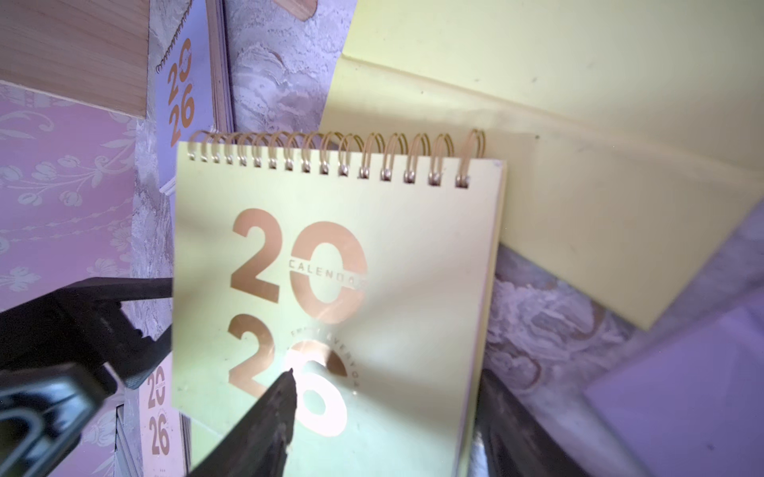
Side offset from my fingertips to the gold spiral at pixel (208,148)? left: 0.082 m
Distance from the jaw tips to the gold spiral at pixel (208,148) along the approach axis? 0.066 m
